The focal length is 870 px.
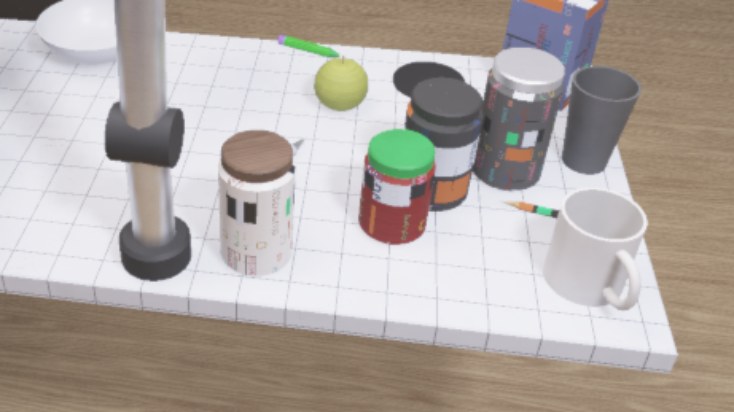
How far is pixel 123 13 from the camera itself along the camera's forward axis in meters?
0.687

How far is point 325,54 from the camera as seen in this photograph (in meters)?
1.187

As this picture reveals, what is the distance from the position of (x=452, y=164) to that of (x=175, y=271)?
11.95 inches

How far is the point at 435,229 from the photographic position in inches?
37.23

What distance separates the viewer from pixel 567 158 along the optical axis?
1.040 meters

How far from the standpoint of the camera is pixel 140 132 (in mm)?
746

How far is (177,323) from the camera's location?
5.315 feet

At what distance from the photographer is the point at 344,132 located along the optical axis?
1065 millimetres

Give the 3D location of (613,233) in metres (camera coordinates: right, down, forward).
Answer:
(0.240, 0.025, 0.904)

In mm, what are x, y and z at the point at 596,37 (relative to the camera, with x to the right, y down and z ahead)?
(280, -209, 1116)

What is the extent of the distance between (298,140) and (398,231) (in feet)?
0.645

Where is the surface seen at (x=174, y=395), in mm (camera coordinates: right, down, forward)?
(-332, 328, 1500)

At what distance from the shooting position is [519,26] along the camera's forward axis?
1.103 m

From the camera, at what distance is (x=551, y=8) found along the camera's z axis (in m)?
1.065

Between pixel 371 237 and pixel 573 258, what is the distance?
0.198 meters
